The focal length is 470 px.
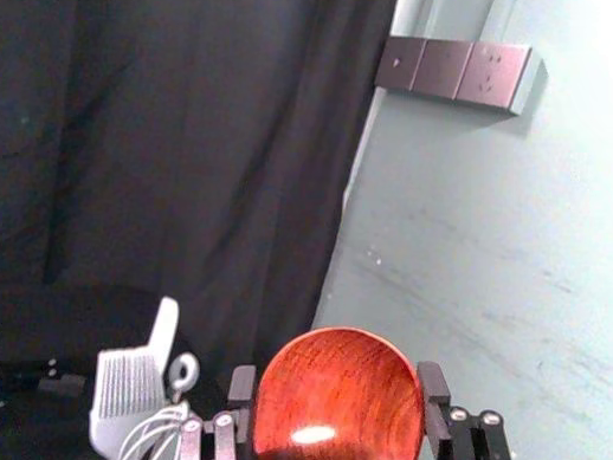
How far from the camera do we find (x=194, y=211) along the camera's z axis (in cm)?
82.9

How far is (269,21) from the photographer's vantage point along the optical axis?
2.438ft

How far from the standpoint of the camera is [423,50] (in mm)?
736

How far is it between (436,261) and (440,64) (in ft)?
1.01

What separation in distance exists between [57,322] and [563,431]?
2.308 ft

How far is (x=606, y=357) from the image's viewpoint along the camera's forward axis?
0.56 m

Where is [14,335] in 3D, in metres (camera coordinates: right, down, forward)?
(-0.394, 0.142, 0.630)

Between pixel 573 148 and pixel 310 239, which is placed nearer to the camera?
pixel 573 148

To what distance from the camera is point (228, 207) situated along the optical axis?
849 millimetres

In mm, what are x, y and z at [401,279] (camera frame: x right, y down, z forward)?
(161, 83, 792)

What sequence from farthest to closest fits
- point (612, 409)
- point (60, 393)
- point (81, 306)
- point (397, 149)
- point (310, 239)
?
1. point (310, 239)
2. point (397, 149)
3. point (81, 306)
4. point (612, 409)
5. point (60, 393)

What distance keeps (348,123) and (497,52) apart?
0.28m

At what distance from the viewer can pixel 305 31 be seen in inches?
30.39

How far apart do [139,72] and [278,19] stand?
240 millimetres

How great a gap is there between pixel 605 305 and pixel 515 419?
7.78 inches

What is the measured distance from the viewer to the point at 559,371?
1.968 ft

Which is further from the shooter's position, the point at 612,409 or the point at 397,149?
the point at 397,149

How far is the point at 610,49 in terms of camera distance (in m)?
0.57

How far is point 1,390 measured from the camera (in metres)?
0.35

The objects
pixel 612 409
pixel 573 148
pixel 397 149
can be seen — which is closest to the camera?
pixel 612 409

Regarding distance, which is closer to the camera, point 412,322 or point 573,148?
point 573,148

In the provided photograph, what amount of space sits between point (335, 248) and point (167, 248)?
1.037 feet

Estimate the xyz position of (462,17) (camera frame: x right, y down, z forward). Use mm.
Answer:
(248, -339, 724)
